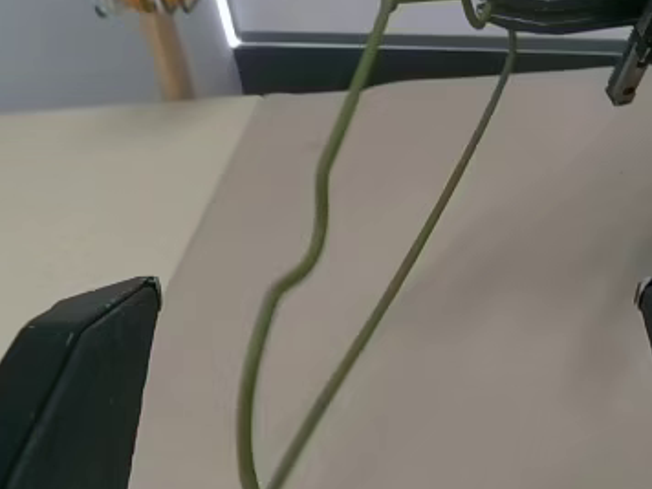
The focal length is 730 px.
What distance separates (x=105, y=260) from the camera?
0.554 metres

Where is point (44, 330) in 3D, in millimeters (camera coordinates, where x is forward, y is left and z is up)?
(77, 30, -9)

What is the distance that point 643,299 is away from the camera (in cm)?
10.5

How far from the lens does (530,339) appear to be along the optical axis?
0.414 metres

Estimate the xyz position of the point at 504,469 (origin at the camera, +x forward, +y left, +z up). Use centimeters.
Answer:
(34.3, -8.5, -10.8)

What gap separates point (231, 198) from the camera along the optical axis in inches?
23.70

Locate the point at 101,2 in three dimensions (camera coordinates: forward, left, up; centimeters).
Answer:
(60.4, 18.7, 20.1)

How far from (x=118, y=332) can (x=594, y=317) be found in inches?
14.98

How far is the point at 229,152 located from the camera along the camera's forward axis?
2.205ft

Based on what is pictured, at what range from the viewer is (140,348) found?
3.81 inches

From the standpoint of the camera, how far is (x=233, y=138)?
695mm

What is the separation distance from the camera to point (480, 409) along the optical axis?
37.7 cm

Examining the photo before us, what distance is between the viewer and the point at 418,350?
419 mm
